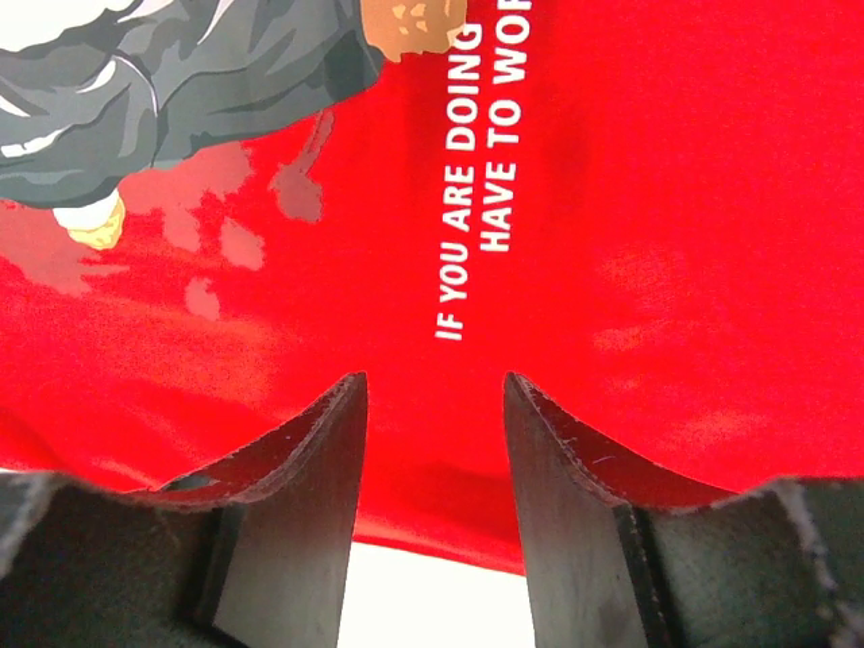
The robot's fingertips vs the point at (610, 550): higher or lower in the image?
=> higher
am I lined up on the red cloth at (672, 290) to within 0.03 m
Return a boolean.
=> false
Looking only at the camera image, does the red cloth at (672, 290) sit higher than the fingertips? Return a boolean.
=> true
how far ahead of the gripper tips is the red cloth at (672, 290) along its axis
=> 0.023 m
